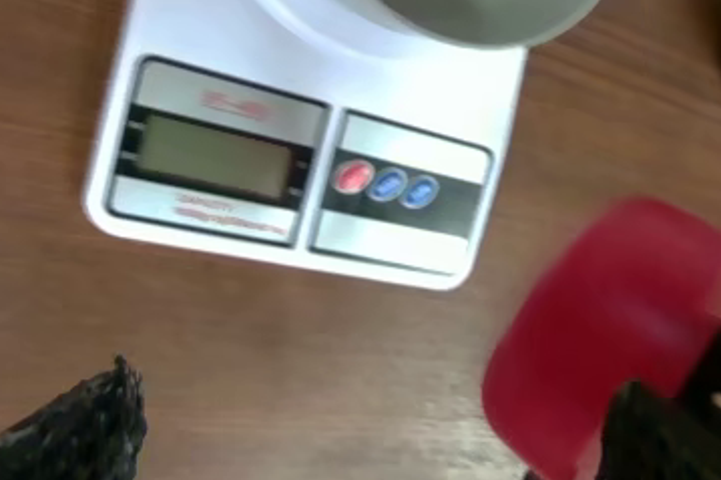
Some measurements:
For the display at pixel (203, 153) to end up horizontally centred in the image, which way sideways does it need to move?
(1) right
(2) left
(1) right
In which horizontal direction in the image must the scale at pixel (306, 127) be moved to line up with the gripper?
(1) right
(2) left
(1) right
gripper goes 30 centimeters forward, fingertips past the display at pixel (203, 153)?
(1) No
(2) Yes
(2) Yes
